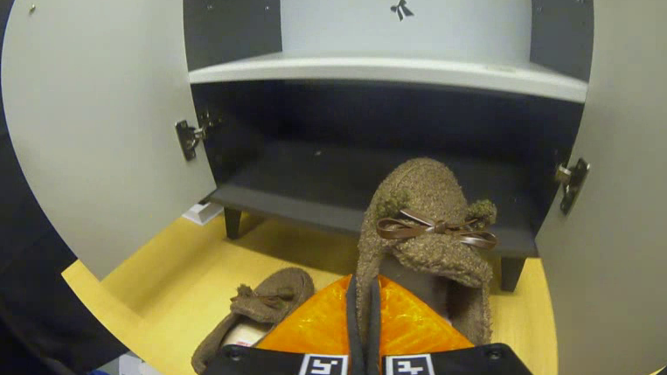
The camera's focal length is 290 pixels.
Q1. Estimate how far from the lens point (242, 80) is. Tell me briefly.
A1. Approximately 414mm.

Q2. Quick one: point (440, 72) nearer the lens than point (186, 283)? (yes/no)
A2. yes

Q3. Estimate how far from the lens point (449, 268) is. Tell me briefly.
A3. About 121mm.

Q4. In this photo, does point (523, 273) lie less than 720mm from the point the shot was taken from? (yes/no)
A4. yes

Q5. What's the z-distance of point (233, 248) from the camera? Tell me briefly.
A5. Roughly 444mm from the viewpoint.

Q6. camera to point (531, 261) distance pls
Tell me briefly.
A6. Roughly 345mm from the viewpoint.

Q7. Straight-line distance, point (449, 268) to point (440, 72)? Tell me briefly.
A7. Looks like 177mm.

